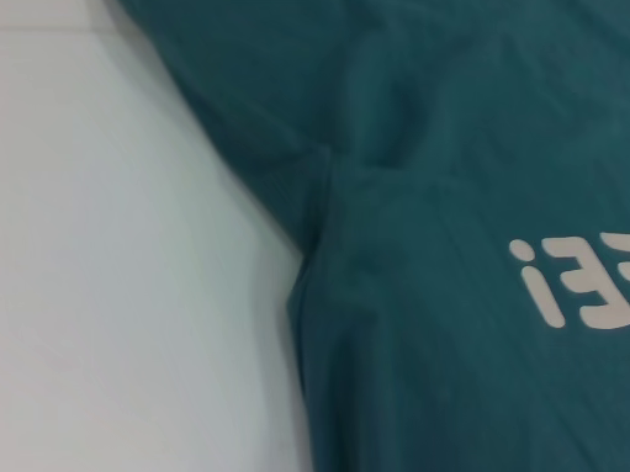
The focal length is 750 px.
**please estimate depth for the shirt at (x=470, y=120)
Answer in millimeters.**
That's 426 millimeters.

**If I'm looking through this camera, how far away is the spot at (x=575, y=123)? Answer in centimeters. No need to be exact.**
I'd say 46 centimeters.

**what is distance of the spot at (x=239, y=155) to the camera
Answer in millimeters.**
The camera is 343 millimeters from the spot at (x=239, y=155).

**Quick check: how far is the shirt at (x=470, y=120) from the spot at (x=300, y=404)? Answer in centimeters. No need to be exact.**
Estimated: 22 centimeters.

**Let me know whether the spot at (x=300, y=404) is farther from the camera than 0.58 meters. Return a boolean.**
False

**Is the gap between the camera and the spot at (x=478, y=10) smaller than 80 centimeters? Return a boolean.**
True

